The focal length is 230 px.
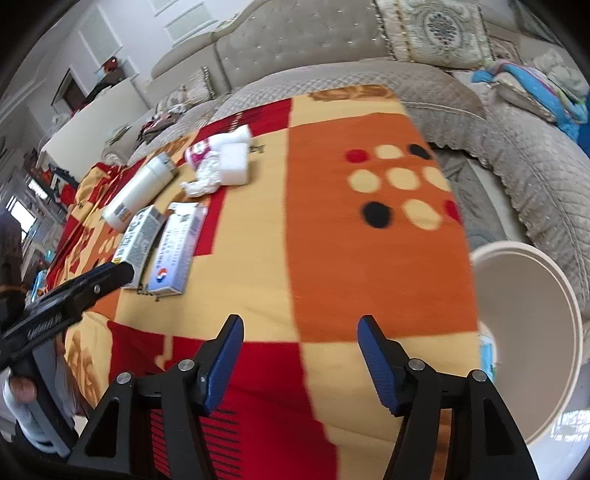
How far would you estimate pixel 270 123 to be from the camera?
360 millimetres

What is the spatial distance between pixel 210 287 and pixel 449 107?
3.474 ft

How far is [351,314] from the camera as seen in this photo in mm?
152

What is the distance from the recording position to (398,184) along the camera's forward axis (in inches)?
7.82

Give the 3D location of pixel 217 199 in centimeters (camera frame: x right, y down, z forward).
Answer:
(-10.5, -8.3, 27.8)

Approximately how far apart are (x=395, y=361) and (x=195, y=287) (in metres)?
0.194

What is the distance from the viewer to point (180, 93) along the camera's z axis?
3.861ft

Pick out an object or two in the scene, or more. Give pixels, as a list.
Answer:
- cream round bin [531, 332]

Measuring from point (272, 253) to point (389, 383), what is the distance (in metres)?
0.153

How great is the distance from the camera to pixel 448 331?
124mm

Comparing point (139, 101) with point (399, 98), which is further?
point (139, 101)

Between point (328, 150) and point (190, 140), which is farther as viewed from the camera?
point (190, 140)

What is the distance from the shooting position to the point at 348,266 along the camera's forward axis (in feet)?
0.567

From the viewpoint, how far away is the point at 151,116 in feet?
4.297

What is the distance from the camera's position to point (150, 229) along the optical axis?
265 mm

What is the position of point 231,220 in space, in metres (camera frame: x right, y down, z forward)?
(-0.073, -0.046, 0.244)

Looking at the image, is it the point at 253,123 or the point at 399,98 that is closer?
the point at 253,123

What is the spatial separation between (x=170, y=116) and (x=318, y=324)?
166.2 centimetres
